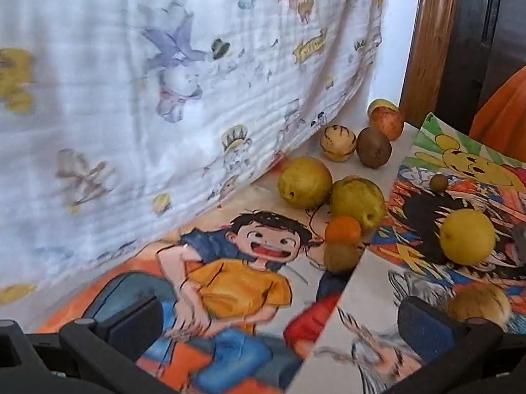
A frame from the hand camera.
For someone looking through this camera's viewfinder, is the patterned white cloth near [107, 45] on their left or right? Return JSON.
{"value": "left"}
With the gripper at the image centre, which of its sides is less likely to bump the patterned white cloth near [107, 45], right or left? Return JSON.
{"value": "right"}
